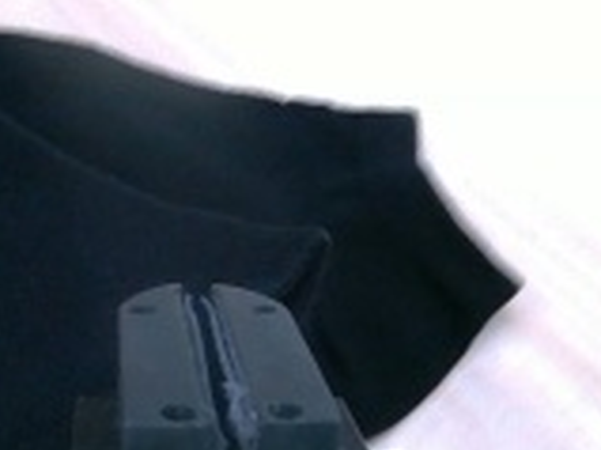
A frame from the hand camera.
Of the point at 379,293 and the point at 444,54, the one farther from the camera is the point at 444,54.
Of the point at 376,81 and the point at 587,311, the one farther from the camera is the point at 376,81.
Of the point at 542,281 and the point at 304,28, the one farther from the camera is the point at 304,28.
The depth of the point at 100,122 is 23 centimetres.
A straight line from the point at 587,311 to the point at 100,122 would be 14 centimetres long.
Measured point to point, the point at 376,81 and the point at 304,28 are 3 centimetres apart.
The straight-line distance between the point at 379,293 and the point at 542,281 is 4 centimetres.
